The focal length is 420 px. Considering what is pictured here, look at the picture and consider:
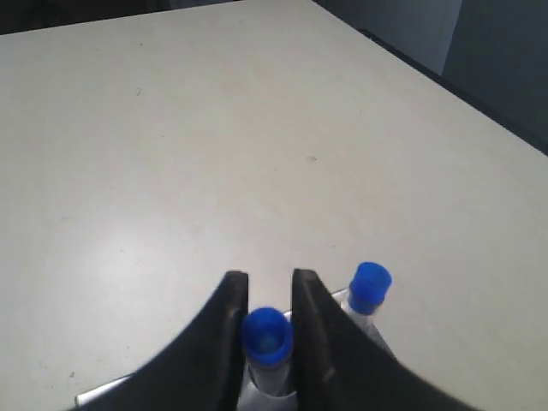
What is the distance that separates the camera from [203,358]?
0.074 metres

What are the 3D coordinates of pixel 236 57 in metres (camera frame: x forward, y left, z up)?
(0.527, 0.045, 0.162)

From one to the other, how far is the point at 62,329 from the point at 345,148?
26.5 centimetres

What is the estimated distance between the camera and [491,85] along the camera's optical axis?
2.636ft

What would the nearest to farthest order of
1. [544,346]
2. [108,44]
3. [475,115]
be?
[544,346], [475,115], [108,44]

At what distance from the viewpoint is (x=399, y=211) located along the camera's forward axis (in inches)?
13.00

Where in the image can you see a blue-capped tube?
(266,336)

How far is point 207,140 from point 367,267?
0.278 m

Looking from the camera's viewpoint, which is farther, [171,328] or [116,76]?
[116,76]

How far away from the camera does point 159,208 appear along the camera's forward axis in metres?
0.330

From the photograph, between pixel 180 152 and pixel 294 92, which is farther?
pixel 294 92

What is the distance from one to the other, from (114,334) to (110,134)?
8.37 inches

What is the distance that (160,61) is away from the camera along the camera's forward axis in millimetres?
517

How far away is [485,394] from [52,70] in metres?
0.520

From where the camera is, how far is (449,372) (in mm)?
238

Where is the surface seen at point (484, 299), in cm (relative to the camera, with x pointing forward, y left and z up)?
(27.4, -13.6, -7.2)

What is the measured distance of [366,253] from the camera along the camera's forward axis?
300 mm

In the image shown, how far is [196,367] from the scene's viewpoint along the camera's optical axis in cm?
7.1
